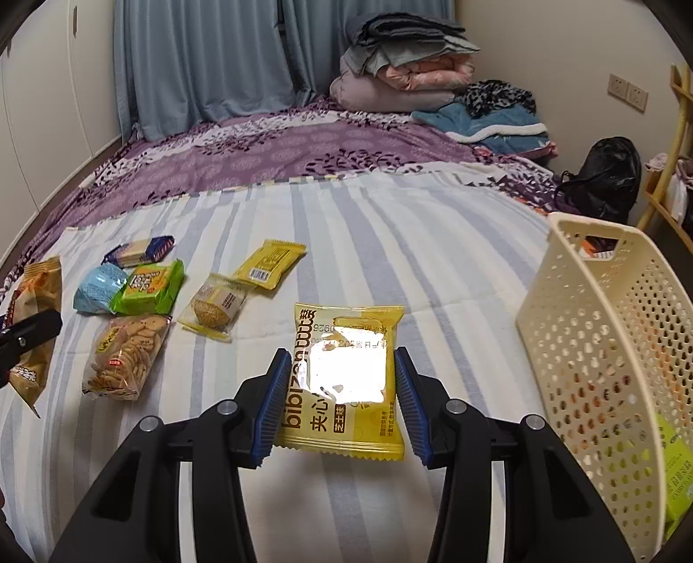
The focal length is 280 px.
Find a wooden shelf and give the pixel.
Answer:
(663, 185)

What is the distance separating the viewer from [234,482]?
48 millimetres

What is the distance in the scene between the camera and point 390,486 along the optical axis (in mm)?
134

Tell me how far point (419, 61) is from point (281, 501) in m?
1.380

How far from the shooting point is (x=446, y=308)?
233mm

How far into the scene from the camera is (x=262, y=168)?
665mm

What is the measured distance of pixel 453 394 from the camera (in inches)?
6.98

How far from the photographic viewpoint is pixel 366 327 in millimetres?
127

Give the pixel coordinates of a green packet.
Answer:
(677, 481)

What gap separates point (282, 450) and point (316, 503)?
0.141ft

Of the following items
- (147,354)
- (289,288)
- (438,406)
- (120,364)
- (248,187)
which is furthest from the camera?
(248,187)

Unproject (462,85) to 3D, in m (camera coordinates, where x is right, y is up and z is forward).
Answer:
(0.534, 0.896, 0.935)

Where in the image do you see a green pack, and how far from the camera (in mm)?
(148, 287), 224 mm

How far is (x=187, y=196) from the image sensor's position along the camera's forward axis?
1.856ft

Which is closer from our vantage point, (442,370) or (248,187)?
(442,370)

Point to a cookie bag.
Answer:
[126, 356]

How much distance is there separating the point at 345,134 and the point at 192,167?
0.523m

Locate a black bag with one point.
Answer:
[606,177]

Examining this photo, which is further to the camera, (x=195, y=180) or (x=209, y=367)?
(x=195, y=180)

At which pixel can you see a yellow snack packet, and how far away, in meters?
(349, 378), 0.111 meters

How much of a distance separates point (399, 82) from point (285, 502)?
1.326m

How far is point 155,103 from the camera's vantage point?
2.994ft

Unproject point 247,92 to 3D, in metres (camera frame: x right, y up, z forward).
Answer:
(-0.489, 0.951, 1.075)
